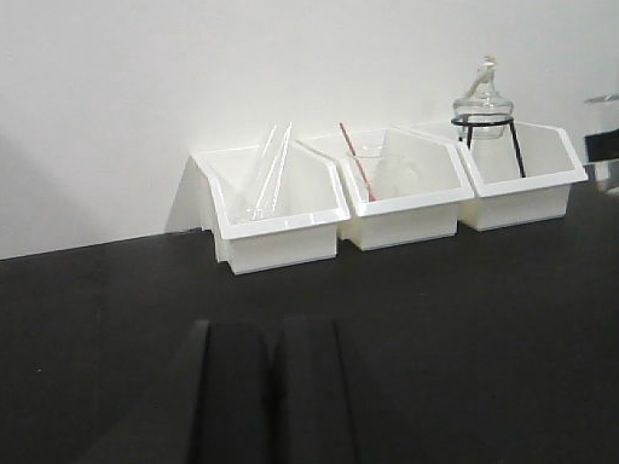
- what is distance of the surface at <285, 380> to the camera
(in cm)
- Approximately 9.3 cm.
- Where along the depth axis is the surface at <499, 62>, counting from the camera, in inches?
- Approximately 37.6 in.
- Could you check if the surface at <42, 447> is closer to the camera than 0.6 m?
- Yep.
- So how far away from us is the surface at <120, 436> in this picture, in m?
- Approximately 0.079 m.
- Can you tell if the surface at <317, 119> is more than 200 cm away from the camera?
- Nope.
